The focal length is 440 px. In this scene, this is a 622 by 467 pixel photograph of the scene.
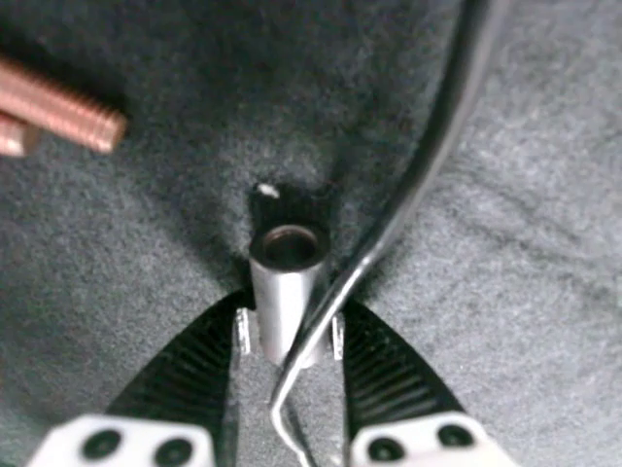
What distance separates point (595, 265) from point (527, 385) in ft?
0.16

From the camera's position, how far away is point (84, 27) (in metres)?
0.10

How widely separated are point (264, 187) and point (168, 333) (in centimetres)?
8.4

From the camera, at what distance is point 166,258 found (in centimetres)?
14.6

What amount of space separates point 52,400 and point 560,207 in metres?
0.24

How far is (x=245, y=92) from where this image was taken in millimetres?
105

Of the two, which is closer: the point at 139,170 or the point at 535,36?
the point at 535,36

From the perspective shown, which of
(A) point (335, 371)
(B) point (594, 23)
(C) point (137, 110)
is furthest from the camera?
(A) point (335, 371)

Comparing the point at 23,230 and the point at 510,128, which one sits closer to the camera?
the point at 510,128

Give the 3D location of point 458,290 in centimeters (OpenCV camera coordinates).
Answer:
(4.2, 1.8, 12.2)

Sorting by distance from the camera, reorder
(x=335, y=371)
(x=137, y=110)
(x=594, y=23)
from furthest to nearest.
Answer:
(x=335, y=371)
(x=137, y=110)
(x=594, y=23)

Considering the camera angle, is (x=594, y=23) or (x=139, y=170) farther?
(x=139, y=170)

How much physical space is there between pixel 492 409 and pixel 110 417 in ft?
0.40

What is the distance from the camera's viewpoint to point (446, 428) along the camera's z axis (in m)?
0.08

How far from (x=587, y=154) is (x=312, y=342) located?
7.8 cm

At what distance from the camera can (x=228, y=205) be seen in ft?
0.42

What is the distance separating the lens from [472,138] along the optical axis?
3.84 inches

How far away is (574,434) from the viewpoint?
0.499 feet

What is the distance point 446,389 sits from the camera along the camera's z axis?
3.42 inches

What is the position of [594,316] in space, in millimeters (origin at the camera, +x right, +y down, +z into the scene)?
(78, 24, 119)

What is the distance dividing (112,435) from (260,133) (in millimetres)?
72

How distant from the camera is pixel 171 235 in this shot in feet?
0.46

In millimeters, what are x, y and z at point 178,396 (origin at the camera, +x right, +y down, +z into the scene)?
(-24, 33, 85)
